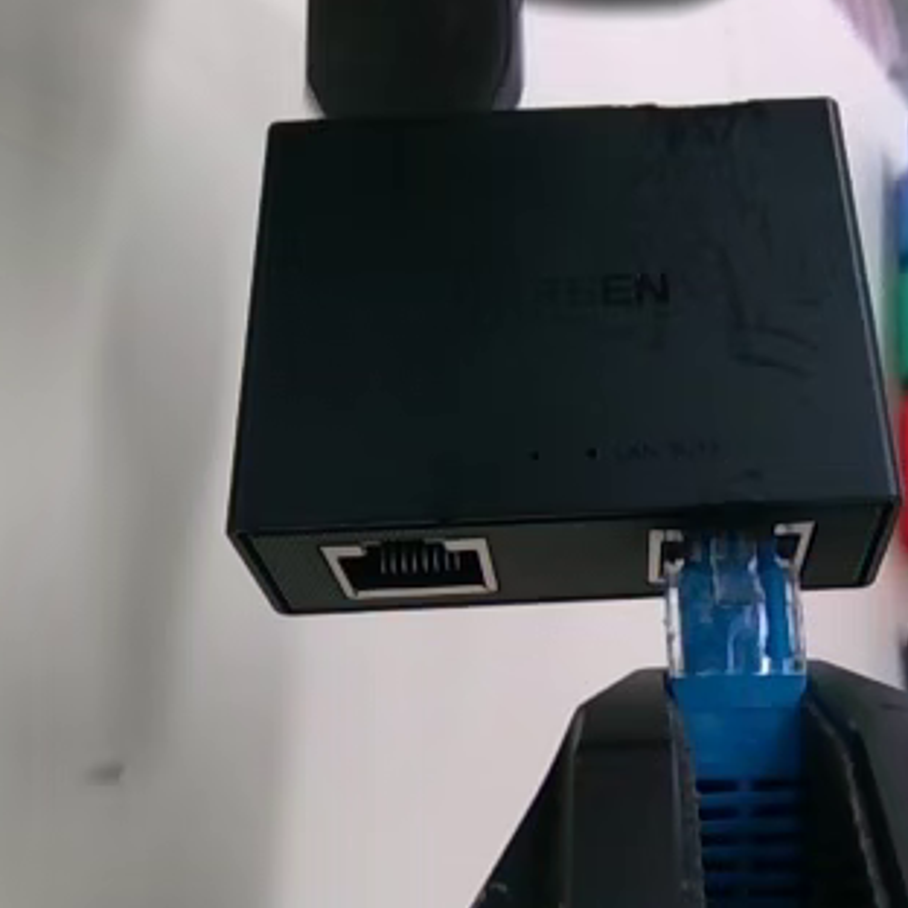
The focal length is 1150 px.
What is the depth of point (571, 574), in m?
0.109
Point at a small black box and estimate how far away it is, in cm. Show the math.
Pixel: (557, 339)
Edges: (246, 370), (874, 340)
Apparent span = sqrt((874 - 246)^2 + (370 - 340)^2) = 629 px
True span: about 5.9 cm
Depth = focal length * true span / apparent span = 1150 * 5.9 / 629 = 10.8 cm
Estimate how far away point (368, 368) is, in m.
0.108
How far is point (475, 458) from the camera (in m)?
0.103
